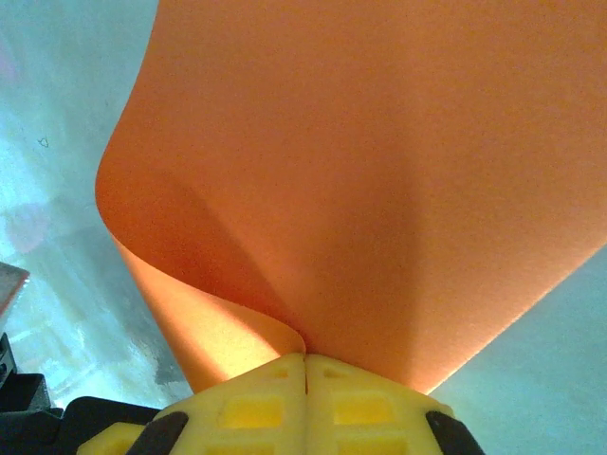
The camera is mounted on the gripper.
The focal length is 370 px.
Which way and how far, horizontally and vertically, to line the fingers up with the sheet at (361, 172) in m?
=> 0.010 meters to the right and 0.053 meters up, roughly.
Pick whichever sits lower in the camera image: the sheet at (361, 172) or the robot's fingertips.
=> The robot's fingertips are lower in the camera image.
